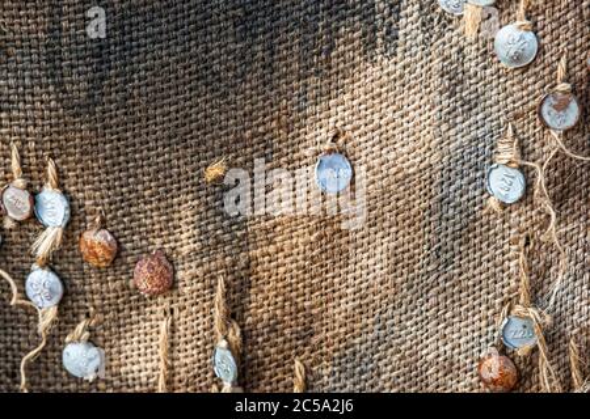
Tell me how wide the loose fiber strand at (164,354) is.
0.1 inches
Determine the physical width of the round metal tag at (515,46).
0.4 inches
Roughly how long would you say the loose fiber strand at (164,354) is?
0.8 inches
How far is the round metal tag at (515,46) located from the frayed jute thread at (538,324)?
2.9 inches
